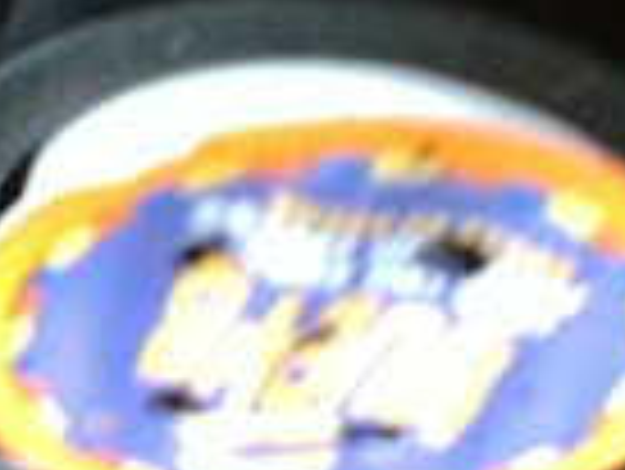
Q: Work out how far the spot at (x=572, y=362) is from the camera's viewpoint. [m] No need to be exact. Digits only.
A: 0.09
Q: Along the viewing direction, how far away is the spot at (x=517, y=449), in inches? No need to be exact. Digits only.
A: 4
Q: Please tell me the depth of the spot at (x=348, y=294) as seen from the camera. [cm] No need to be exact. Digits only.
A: 9
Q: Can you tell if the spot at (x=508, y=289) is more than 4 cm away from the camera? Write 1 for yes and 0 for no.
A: 1
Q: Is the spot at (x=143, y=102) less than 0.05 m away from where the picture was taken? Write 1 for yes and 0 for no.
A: 0
